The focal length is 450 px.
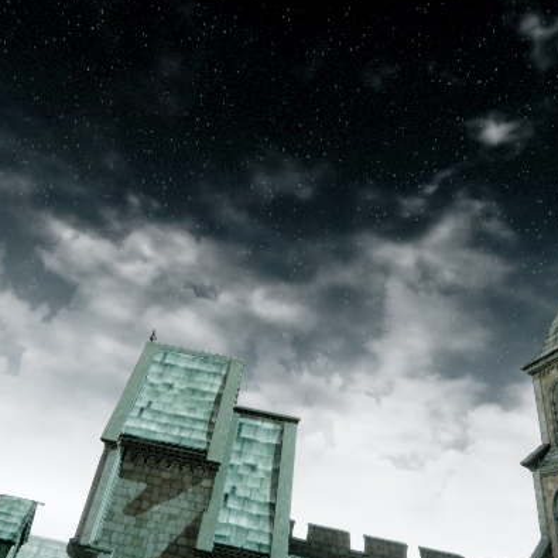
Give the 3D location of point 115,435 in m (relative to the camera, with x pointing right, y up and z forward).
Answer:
(-7.45, -6.99, 20.47)

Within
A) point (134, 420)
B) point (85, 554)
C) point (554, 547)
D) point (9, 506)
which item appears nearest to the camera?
point (9, 506)

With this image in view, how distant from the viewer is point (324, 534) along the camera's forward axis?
86.2ft

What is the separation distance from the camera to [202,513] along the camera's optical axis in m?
20.1

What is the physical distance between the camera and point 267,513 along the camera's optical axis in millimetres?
20640

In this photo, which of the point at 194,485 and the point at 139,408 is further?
the point at 139,408

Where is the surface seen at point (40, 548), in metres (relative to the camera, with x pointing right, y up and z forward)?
(-36.05, -40.20, 68.78)

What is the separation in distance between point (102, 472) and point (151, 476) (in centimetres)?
215

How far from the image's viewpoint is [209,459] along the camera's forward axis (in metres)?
20.4

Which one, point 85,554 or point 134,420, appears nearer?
point 85,554

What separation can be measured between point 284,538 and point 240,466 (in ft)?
12.2

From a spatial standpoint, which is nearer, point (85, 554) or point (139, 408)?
point (85, 554)

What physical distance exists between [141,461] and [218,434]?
11.8 feet

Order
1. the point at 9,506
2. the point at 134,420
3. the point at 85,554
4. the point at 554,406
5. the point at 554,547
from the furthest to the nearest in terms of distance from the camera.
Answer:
the point at 554,406 → the point at 554,547 → the point at 134,420 → the point at 85,554 → the point at 9,506

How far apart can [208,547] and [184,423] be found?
5.21 metres

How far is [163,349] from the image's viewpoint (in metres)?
25.1

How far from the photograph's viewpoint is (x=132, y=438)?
2071 cm

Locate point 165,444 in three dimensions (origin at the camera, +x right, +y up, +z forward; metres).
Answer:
(-5.20, -7.41, 20.73)

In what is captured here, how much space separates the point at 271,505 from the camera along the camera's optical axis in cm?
2100

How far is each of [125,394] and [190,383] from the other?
10.7ft

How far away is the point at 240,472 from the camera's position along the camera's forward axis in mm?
21961

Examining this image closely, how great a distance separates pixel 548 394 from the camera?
95.8ft

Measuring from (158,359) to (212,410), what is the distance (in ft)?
14.1
